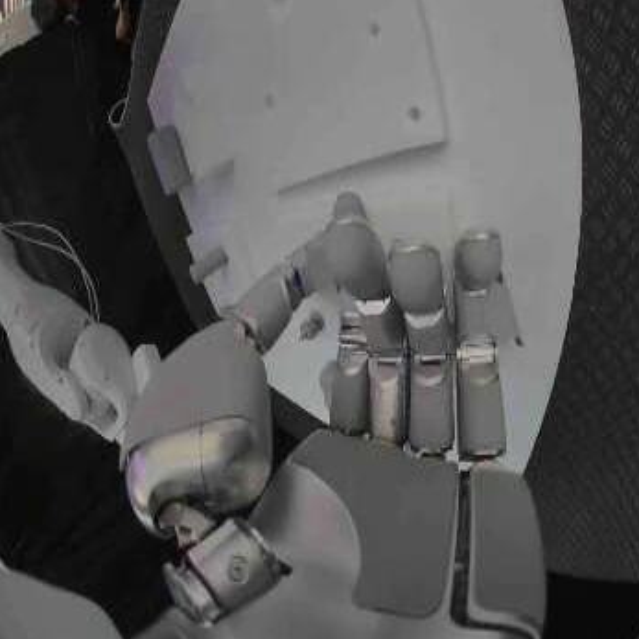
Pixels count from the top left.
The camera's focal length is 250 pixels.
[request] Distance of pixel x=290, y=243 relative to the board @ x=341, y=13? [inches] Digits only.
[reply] 4.6
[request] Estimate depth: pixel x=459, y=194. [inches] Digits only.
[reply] 3.5
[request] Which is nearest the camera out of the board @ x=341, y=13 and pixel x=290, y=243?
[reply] board @ x=341, y=13
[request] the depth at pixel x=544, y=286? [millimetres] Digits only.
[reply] 79
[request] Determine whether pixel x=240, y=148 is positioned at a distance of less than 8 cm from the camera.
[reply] No
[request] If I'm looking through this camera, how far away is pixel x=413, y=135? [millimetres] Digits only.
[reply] 81
